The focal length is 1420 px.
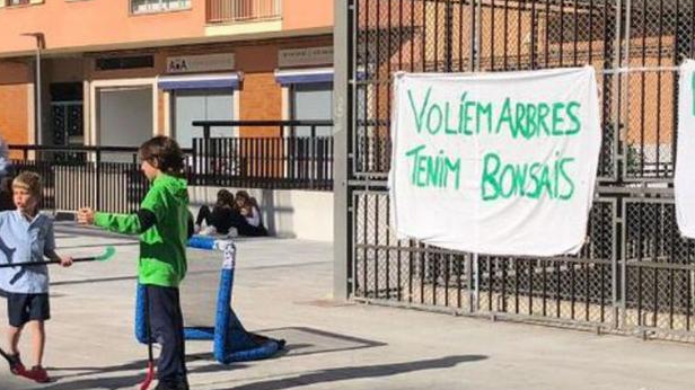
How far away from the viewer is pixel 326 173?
23.1 meters

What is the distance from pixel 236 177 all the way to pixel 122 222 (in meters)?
16.0

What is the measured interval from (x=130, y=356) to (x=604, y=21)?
736 cm

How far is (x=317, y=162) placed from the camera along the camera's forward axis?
76.1ft

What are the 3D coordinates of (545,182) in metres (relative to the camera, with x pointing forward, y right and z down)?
(12.17, 1.68, -0.11)

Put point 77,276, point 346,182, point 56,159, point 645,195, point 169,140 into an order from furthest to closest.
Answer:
point 56,159, point 77,276, point 346,182, point 645,195, point 169,140

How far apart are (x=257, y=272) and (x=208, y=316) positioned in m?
6.37

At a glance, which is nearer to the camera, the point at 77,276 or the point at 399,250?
the point at 399,250

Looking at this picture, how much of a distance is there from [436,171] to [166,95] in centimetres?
2489

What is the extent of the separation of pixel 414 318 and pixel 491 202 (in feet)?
4.22

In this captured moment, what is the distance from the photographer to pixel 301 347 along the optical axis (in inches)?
435

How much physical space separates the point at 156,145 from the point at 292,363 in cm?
241

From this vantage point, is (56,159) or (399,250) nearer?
(399,250)

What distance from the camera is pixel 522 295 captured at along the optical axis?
1360 cm

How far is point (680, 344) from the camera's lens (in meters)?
11.4

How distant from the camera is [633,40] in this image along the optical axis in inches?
792

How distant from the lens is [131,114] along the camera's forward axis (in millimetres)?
40353

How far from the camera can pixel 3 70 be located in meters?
42.4

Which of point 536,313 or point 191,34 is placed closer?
point 536,313

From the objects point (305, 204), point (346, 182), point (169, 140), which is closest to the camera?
point (169, 140)

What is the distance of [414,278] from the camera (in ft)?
46.8

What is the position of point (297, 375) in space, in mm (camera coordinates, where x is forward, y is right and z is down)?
(9805, -349, 1257)

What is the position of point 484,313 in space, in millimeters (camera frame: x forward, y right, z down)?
(12891, 1239, 1079)
